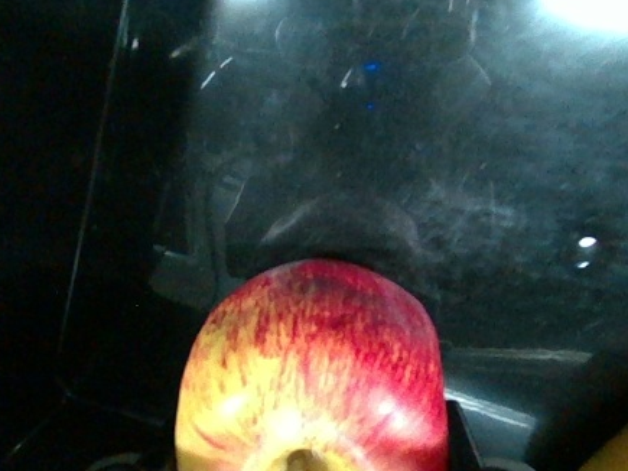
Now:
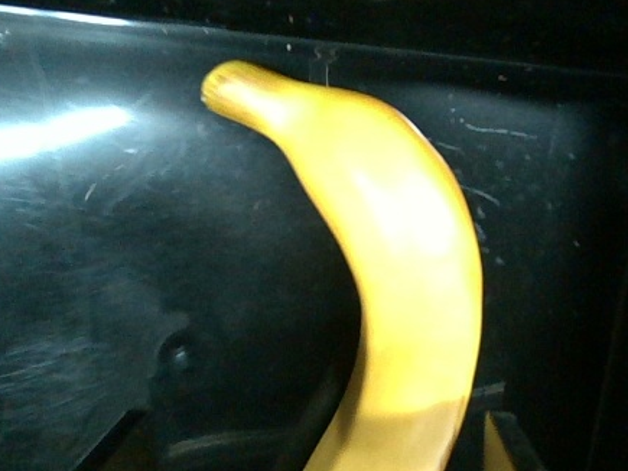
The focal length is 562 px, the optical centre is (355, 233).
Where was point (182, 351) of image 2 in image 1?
[588, 238]
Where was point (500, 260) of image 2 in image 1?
out of view
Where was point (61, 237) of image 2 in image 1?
[510, 78]
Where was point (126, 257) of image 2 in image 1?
[571, 119]
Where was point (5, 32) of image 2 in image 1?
out of view
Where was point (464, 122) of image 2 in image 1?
out of view
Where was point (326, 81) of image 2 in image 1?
out of view
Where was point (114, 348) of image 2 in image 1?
[516, 217]
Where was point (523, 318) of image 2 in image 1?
out of view
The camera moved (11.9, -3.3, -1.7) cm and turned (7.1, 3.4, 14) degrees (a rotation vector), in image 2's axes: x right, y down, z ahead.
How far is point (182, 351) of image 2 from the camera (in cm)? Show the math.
Match in image 1: (588, 238)
Lens distortion: small
Without the rotation = (588, 238) rotated by (-7.1, -3.4, -14) degrees = (553, 255)
Shift in x = 553 − 182 = 371 px
Pixels from centre = 553 − 355 = 198 px
Depth = (focal length × move right − pixels from centre × move ahead) / shift = (562 × 11.9 − 198 × (-1.7)) / 371 = (6687.8 − (-336.6)) / 371 = 7024.4 / 371 = 18.9 cm
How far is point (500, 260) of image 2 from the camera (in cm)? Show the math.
Match in image 1: out of view, so can't triangulate
Estimated depth ≈ 18.9 cm
